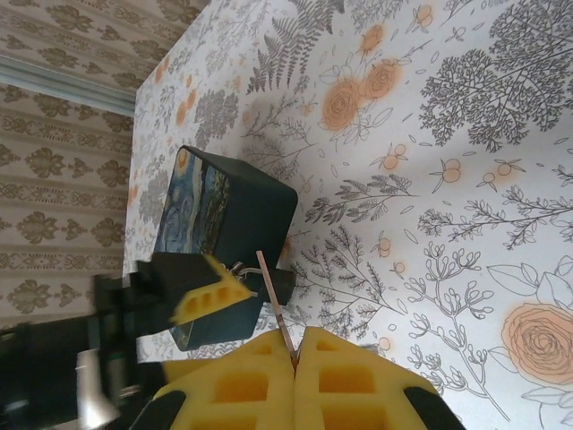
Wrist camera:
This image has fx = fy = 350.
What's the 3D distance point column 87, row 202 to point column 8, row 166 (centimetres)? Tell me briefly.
The 3D distance between point column 87, row 202 and point column 8, row 166 comes to 16.0 cm.
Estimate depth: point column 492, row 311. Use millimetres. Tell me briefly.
Point column 492, row 311 lies at roughly 194 mm from the camera.
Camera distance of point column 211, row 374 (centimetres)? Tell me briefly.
The distance between the lens and point column 211, row 374 is 6.9 cm.
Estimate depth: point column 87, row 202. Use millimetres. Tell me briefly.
Relative to the camera, point column 87, row 202 sits at a depth of 797 mm.
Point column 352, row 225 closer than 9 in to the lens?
no
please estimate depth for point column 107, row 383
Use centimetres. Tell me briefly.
The camera sees point column 107, row 383 at a depth of 18.0 cm.
